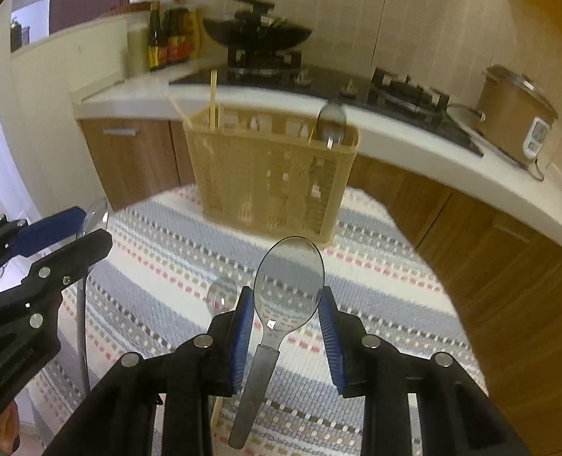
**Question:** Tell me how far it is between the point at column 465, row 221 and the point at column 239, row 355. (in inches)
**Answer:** approximately 20.8 inches

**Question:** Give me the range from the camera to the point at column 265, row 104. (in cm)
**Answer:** approximately 37.8 centimetres

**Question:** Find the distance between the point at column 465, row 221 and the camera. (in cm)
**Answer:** approximately 41.5 centimetres

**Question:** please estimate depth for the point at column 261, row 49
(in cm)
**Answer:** approximately 51.2 centimetres

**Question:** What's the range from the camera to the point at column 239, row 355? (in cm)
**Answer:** approximately 8.0 centimetres

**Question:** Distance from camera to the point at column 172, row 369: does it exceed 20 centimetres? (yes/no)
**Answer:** no

